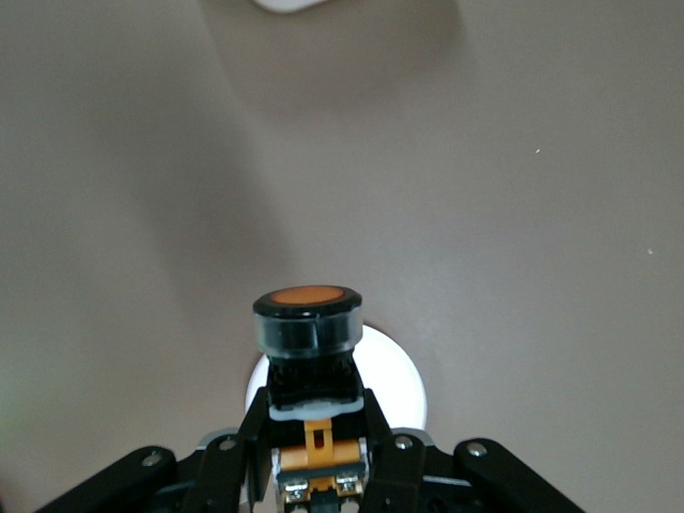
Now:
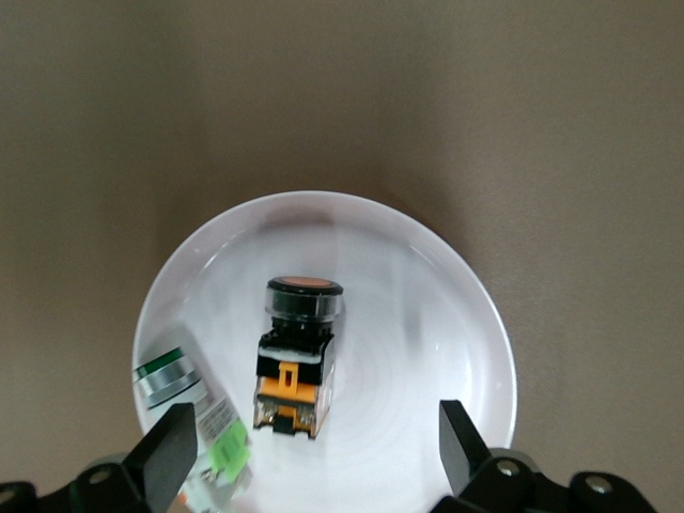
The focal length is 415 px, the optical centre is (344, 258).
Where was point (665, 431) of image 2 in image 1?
[484, 381]
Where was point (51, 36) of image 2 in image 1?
[163, 276]
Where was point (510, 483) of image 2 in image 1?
on the gripper
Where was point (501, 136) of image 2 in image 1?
[388, 279]
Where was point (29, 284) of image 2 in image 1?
[172, 404]
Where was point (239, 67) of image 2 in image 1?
[265, 273]
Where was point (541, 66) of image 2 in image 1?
[396, 248]
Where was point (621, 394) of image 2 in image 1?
[464, 372]
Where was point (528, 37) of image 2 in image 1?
[388, 238]
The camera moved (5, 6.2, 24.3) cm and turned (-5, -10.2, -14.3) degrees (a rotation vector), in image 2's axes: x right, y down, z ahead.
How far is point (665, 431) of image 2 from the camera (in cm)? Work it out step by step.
In image 1: (484, 381)
Lens distortion: small
Without the rotation = (484, 381) rotated by (5, 10.2, 14.3) degrees = (533, 391)
Disparity in x = 533 − 665 = -132 px
Pixels from centre = 533 − 344 = 189 px
Depth = (focal length × move right − pixels from centre × move ahead) ÷ disparity = (415 × 5 − 189 × 24.3) ÷ (-132) = (2075 − 4592.7) ÷ (-132) = -2517.7 ÷ (-132) = 19.1 cm
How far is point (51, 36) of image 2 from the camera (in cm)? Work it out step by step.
In image 1: (163, 276)
Lens distortion: small
Without the rotation = (163, 276) rotated by (5, 10.2, 14.3) degrees = (250, 206)
Disparity in x = 250 − 51 = 199 px
Pixels from centre = 250 − 344 = -94 px
Depth = (focal length × move right − pixels from centre × move ahead) ÷ disparity = (415 × 5 − (-94) × 24.3) ÷ 199 = (2075 − (-2284.2)) ÷ 199 = 4359.2 ÷ 199 = 21.9 cm
